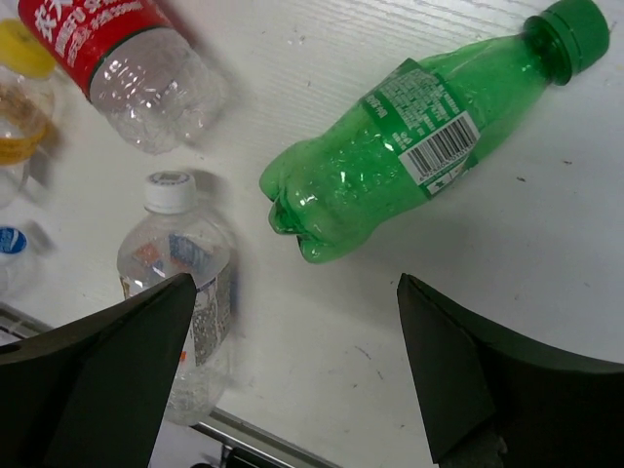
To bring the tool in line with the green bottle at pixel (445, 109), nudge it right.
Depth-wise, along the approach, the green bottle at pixel (445, 109) lies in front of the fingers by 52 mm.
